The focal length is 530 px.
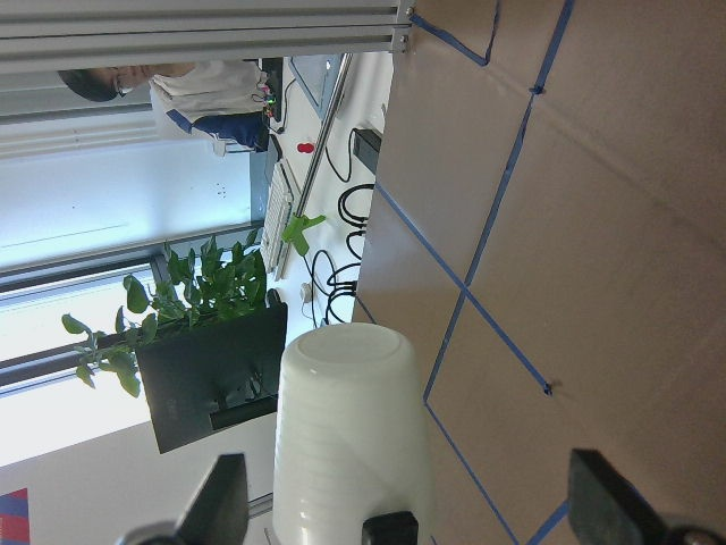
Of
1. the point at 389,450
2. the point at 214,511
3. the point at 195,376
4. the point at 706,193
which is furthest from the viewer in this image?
the point at 195,376

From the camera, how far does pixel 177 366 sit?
42.52 inches

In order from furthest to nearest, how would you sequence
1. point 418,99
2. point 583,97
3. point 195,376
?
point 195,376, point 418,99, point 583,97

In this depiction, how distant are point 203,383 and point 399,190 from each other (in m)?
0.696

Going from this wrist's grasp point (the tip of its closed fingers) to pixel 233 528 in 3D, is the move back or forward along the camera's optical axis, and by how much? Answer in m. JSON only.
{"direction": "back", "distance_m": 0.030}

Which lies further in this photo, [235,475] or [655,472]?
[655,472]

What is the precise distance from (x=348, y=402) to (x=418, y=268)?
540 millimetres

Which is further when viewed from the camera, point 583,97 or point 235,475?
point 583,97

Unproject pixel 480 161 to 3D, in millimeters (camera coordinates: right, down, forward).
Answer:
(123, -118, 563)

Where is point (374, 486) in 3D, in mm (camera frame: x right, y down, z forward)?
(4, 82, 203)

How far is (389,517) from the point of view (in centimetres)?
20.6

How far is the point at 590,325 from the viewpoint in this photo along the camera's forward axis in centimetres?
47.9

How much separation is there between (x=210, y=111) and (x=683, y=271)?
58.29 inches

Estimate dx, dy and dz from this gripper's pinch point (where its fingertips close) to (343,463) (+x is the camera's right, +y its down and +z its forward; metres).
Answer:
(-0.020, 0.015, 0.041)

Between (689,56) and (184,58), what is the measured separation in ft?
1.410

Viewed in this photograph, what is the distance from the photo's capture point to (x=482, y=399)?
0.662m

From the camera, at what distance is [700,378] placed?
0.396 m

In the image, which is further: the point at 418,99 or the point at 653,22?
the point at 418,99

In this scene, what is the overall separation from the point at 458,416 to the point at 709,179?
46.1cm

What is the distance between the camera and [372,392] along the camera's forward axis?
7.80 inches

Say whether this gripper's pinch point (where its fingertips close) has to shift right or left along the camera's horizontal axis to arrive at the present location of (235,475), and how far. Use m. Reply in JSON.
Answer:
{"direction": "left", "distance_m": 0.045}

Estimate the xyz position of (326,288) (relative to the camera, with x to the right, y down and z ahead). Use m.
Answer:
(-0.095, 0.040, 1.276)

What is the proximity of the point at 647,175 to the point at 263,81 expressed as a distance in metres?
1.096

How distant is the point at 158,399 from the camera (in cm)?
112.8

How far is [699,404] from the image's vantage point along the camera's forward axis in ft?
1.314

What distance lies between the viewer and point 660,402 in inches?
16.96

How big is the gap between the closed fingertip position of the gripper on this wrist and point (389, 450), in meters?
0.045
